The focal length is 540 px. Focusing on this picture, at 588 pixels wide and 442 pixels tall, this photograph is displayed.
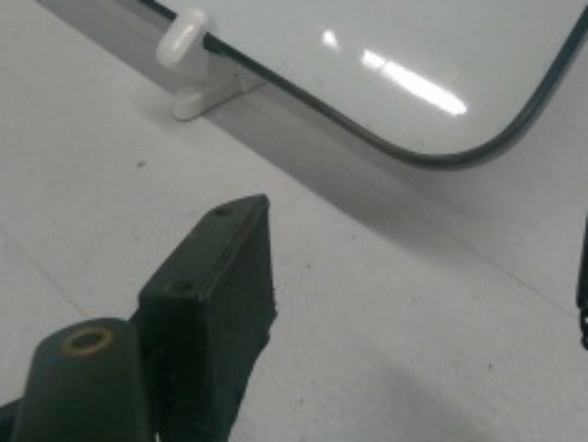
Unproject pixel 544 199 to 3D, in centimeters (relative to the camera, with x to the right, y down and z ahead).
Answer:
(8.9, -0.7, 18.0)

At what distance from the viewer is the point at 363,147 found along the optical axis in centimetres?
19.8

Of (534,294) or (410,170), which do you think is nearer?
(534,294)

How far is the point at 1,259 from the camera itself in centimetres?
17.3

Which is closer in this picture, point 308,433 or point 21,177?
point 308,433

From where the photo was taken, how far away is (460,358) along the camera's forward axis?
0.478 ft

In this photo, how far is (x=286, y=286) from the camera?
16.3 centimetres

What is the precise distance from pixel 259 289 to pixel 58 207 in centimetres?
11.5

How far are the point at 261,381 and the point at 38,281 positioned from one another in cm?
7.2

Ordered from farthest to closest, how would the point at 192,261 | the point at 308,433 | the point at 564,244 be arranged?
the point at 564,244
the point at 308,433
the point at 192,261

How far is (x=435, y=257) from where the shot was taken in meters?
0.167

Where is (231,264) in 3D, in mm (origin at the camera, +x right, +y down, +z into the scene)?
(-8, 6, 80)

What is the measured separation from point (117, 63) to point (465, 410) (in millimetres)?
189

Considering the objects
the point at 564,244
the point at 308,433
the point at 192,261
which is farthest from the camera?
the point at 564,244

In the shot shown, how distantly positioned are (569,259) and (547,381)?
1.75 inches

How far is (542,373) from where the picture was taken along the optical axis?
142 millimetres

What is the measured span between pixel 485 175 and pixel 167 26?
15.5 centimetres

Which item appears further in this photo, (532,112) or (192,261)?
(532,112)

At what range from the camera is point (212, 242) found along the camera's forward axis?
0.084 metres

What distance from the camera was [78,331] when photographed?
7.3cm

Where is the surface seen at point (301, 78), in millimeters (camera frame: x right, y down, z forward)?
(3, -45, 172)

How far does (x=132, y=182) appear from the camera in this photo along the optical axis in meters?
0.191
